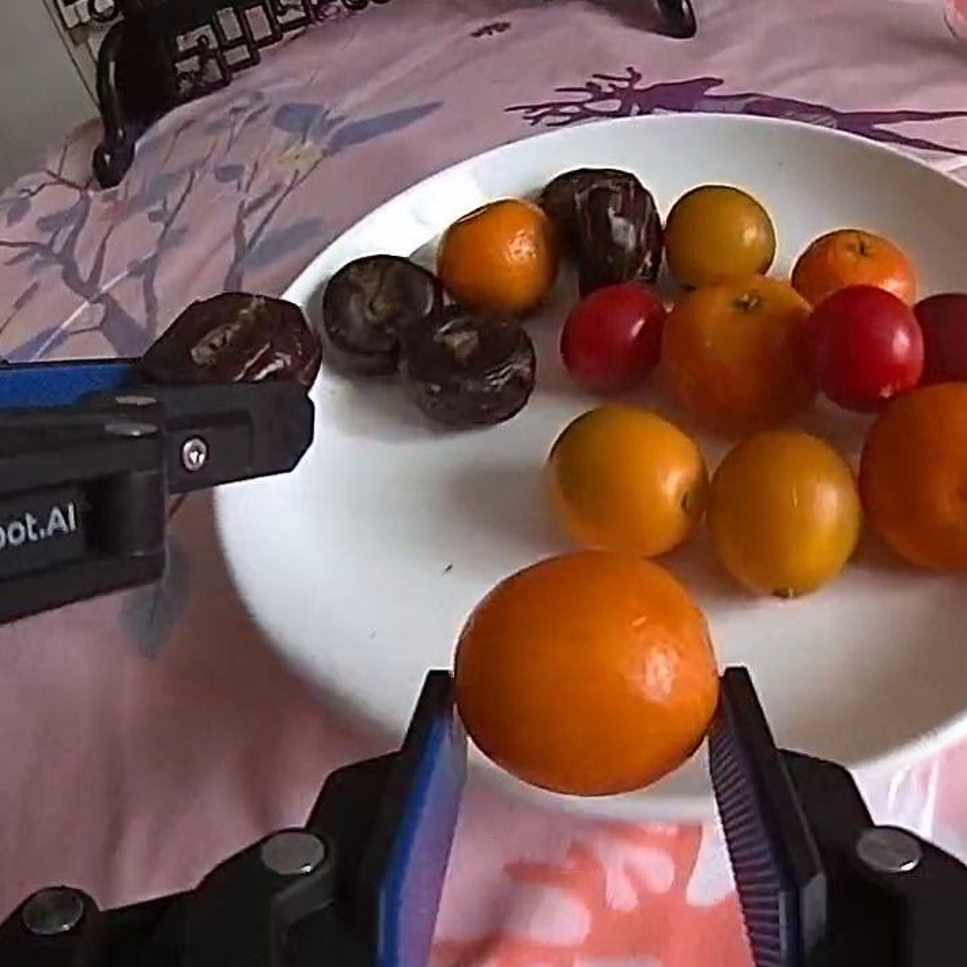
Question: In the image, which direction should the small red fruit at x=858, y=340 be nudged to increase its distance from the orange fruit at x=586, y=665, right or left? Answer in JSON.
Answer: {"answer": "right"}

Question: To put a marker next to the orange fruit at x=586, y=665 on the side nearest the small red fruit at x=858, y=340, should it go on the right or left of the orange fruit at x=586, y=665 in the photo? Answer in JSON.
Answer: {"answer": "right"}

